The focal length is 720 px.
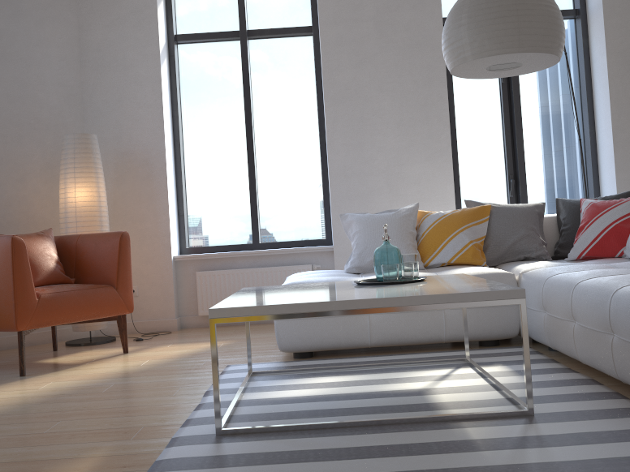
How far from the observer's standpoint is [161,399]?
10.5 ft

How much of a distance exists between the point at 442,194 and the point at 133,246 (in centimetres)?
252

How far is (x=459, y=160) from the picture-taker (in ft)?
20.5

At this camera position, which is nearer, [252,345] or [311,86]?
[252,345]

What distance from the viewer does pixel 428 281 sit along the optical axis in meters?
3.12

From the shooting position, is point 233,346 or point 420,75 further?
point 420,75

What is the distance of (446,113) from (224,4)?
2181mm

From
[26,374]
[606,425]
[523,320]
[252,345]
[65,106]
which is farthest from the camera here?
[65,106]

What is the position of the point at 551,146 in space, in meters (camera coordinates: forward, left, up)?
(6.23, -2.06, 0.78)

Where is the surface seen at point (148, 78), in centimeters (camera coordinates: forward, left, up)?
(580, 134, 128)

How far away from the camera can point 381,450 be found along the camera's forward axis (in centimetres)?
218

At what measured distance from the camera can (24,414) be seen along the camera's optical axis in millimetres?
3081

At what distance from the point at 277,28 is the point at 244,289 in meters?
3.48

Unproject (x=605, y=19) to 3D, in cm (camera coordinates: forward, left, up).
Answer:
(576, -235, 176)

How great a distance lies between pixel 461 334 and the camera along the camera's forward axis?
12.9 ft

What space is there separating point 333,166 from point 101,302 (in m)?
2.19

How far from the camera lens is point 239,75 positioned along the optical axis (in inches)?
246

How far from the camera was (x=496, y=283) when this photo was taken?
2786mm

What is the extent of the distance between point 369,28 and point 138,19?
188 centimetres

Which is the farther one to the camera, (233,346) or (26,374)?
(233,346)

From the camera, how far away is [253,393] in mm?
3119

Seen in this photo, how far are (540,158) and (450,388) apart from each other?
3.77 meters

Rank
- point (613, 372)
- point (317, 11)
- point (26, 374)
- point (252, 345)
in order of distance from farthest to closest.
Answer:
point (317, 11) → point (252, 345) → point (26, 374) → point (613, 372)
